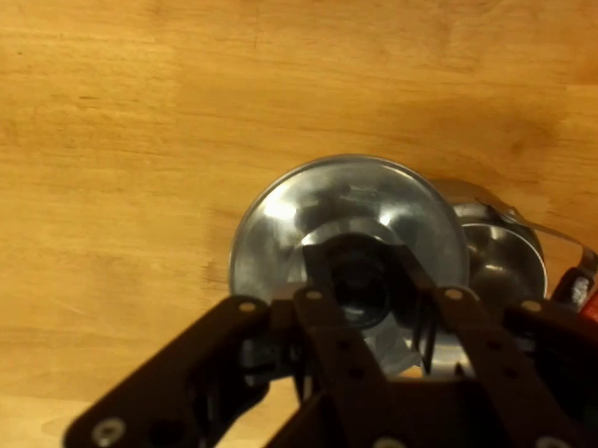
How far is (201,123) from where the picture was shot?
1.011ft

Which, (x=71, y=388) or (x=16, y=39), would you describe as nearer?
(x=16, y=39)

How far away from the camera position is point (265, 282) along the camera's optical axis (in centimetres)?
17.8

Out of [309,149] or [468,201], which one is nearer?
[468,201]

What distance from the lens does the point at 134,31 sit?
11.20 inches

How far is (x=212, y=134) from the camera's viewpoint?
31.2 cm

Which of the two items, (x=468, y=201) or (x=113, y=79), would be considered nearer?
(x=468, y=201)

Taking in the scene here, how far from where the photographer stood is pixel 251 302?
12.0 centimetres

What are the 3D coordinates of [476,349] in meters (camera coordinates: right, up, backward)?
(0.037, -0.026, -0.097)

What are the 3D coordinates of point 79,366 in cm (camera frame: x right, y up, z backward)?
(-19.1, -12.5, -38.9)

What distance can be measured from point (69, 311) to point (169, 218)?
123 millimetres

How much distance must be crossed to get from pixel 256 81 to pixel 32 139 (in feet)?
0.531

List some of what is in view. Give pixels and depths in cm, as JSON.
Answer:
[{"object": "lid", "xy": [351, 202], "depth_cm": 17.4}]

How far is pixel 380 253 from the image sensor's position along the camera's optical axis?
16.5cm

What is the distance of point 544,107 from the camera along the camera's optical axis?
31.1 centimetres

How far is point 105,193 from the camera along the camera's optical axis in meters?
0.327

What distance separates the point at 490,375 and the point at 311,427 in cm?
3.6

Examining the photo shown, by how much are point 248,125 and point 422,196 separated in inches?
6.60
